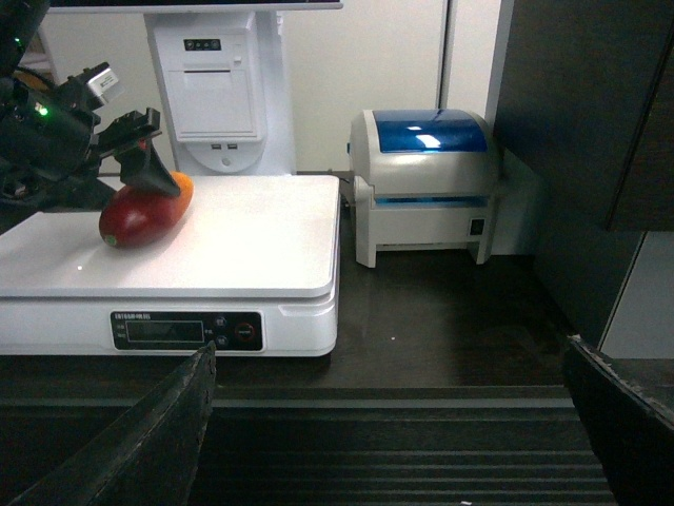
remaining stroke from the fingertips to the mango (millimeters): 279
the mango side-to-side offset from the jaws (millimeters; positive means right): -195
